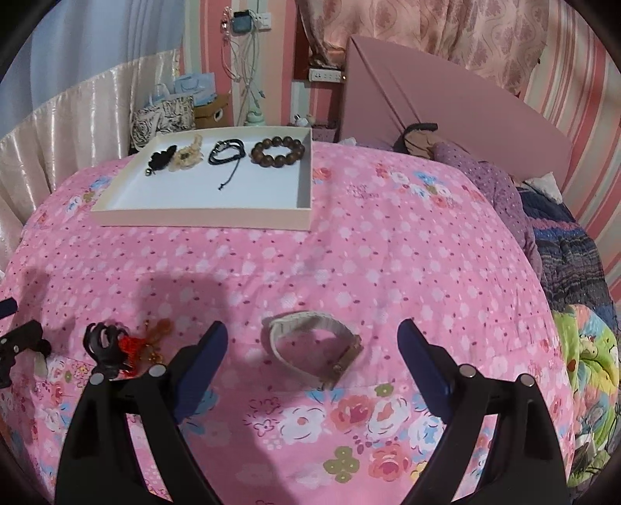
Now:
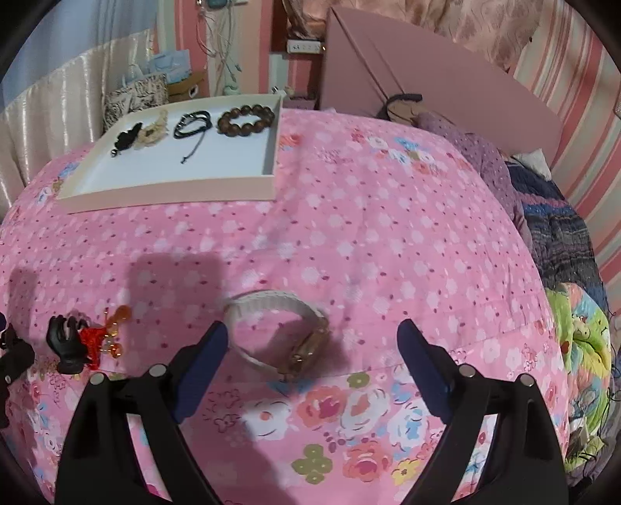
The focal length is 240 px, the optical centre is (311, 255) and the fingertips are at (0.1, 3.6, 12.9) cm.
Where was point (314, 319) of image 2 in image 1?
[348, 337]
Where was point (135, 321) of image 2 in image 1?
[178, 334]
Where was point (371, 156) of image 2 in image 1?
[394, 191]
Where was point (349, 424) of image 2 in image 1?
[375, 428]
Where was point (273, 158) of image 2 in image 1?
[309, 192]
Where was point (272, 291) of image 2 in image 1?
[311, 311]
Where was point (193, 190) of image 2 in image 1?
[233, 217]
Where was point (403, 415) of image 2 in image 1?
[422, 421]
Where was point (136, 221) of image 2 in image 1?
[176, 241]
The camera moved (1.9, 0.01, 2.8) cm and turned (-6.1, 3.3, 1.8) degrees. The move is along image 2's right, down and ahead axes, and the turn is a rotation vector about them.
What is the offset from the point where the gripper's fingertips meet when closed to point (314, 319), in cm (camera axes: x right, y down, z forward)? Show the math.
Same point in image 1: (348, 337)
Lens distortion: too large to triangulate
Depth by eye ≈ 16.9 cm
Right of the camera = (x − centre x) × depth / focal length = (314 − 311) × 16.9 / 240 = 0.2 cm
Down from the camera = (y − centre y) × depth / focal length = (319 − 255) × 16.9 / 240 = 4.5 cm
From the fingertips = (right, down, depth) − fingertips = (0.2, 4.5, 16.9) − (0.1, 3.6, 12.9) = (0.1, 0.9, 4.0) cm
Between the fingers? no
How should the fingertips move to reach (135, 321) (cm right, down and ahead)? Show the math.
Same point in image 1: (178, 334)
Lens distortion: too large to triangulate
Depth by eye ≈ 15.7 cm
Right of the camera ≈ -14.9 cm
Down from the camera ≈ 5.6 cm
From the fingertips = (right, down, depth) − fingertips = (-14.9, 5.6, 15.7) − (0.1, 3.6, 12.9) = (-15.0, 2.0, 2.8) cm
Between the fingers? no
